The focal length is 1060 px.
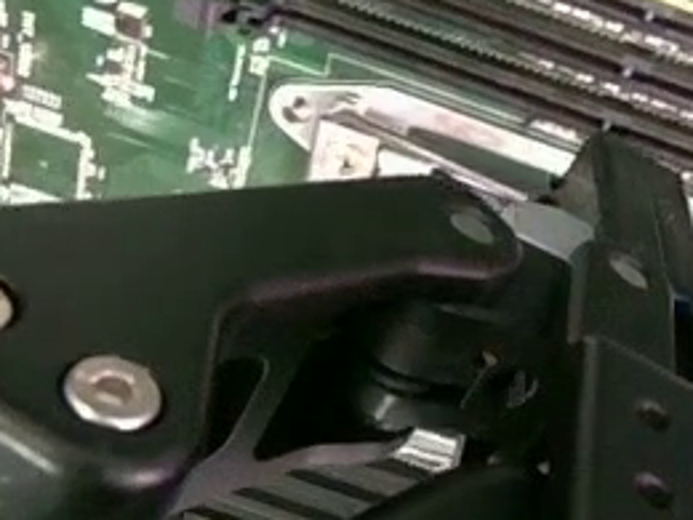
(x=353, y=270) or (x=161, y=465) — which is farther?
(x=353, y=270)

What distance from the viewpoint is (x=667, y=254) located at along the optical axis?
0.128 m

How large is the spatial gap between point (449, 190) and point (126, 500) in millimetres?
56

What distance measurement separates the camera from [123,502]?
7.2cm

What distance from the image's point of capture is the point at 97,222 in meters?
0.091

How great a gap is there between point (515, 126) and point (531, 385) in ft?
0.316

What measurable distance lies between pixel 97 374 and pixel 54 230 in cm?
1.6

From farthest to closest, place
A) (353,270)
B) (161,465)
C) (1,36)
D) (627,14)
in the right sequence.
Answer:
(1,36) → (627,14) → (353,270) → (161,465)

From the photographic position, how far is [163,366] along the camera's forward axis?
3.13 inches

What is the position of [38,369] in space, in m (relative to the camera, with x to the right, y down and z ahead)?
(-0.020, 0.007, 0.075)

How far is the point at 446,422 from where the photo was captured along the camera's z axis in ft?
0.367

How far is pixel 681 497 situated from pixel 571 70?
113 millimetres

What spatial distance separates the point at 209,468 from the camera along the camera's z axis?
9.9 cm

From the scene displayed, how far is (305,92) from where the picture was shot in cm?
19.9

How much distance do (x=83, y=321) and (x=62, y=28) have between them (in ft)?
0.459

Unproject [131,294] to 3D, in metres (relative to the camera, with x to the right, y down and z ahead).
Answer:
(-0.016, 0.003, 0.085)

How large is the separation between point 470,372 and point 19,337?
49mm

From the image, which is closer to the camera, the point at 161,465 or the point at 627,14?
the point at 161,465

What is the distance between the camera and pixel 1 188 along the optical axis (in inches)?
9.07

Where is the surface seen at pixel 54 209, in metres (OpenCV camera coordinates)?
(-0.023, -0.004, 0.090)

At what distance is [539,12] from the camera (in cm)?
17.8

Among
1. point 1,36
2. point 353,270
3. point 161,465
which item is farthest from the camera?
point 1,36
